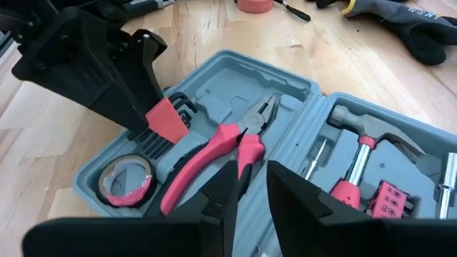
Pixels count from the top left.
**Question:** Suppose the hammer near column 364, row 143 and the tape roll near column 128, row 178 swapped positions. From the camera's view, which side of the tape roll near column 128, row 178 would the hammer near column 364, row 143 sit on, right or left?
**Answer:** Left.

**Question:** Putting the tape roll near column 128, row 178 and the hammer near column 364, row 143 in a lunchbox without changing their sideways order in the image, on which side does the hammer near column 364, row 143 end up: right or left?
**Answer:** Right.

